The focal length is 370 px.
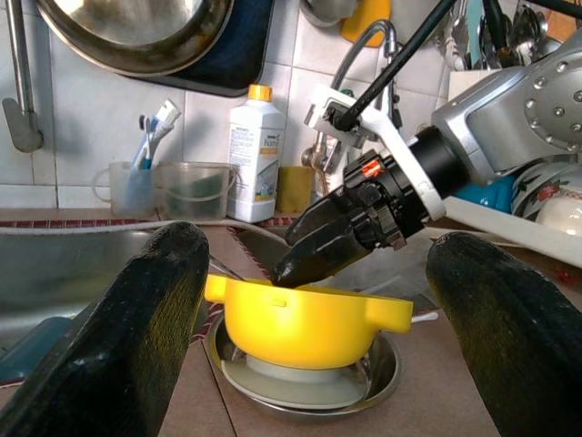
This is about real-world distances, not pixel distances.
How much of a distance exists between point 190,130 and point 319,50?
0.30 m

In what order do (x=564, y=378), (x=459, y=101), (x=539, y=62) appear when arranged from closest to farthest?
(x=564, y=378) → (x=539, y=62) → (x=459, y=101)

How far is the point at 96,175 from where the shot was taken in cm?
60.3

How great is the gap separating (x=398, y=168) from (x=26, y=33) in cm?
57.3

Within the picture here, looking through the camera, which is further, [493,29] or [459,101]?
[493,29]

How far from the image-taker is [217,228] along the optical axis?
0.59 m

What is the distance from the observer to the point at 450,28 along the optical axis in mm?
742

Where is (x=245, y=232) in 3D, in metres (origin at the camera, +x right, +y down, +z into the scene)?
(-0.080, 0.028, 0.634)

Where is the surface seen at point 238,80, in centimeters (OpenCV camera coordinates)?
(-9.1, -23.3, 62.4)

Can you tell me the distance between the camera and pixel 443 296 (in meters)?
0.10

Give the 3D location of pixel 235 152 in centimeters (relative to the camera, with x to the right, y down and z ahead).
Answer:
(-9.7, -11.0, 63.0)

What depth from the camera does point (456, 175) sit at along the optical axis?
0.24 m

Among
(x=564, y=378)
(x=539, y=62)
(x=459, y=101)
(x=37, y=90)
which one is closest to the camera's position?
(x=564, y=378)

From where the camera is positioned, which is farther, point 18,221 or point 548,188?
point 548,188

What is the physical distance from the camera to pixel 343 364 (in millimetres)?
235

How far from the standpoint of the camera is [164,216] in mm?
584

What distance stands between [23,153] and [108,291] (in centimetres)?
62.5

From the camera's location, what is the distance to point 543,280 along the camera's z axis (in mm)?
71

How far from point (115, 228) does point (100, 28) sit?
0.914 feet

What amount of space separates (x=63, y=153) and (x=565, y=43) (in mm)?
637

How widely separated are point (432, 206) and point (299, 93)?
561mm

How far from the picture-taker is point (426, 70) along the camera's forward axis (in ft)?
2.78

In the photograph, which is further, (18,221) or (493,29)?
(493,29)
